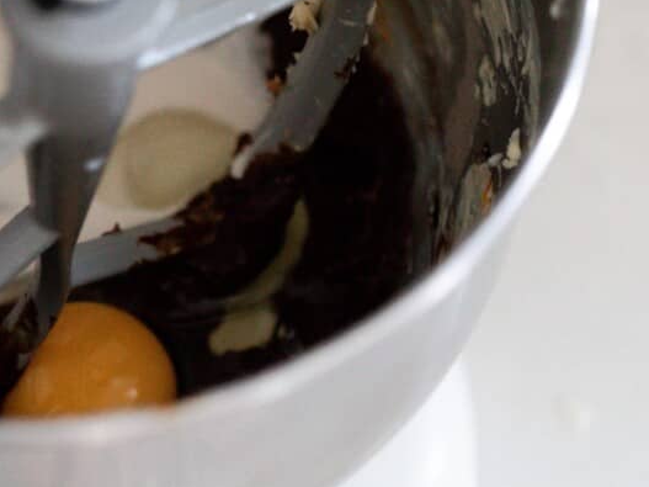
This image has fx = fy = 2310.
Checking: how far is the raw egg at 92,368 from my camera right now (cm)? ~48.0 cm
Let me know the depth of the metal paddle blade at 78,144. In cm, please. ~41.7 cm
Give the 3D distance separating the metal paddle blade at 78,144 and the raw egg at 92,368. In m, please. ~0.078 m
